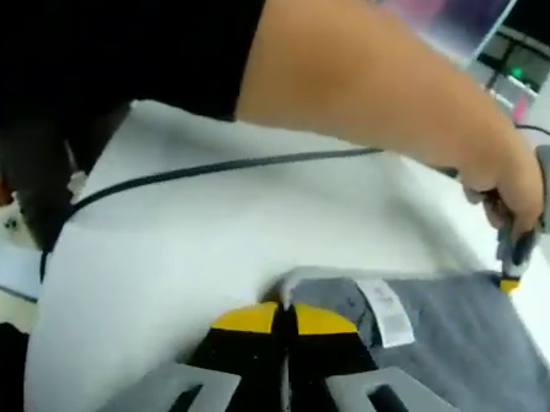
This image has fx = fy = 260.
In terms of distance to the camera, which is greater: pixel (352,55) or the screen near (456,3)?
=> the screen near (456,3)
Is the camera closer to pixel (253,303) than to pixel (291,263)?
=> yep
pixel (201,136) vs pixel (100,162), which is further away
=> pixel (201,136)
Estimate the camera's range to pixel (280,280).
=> about 145 millimeters
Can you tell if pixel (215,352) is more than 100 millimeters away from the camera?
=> nope
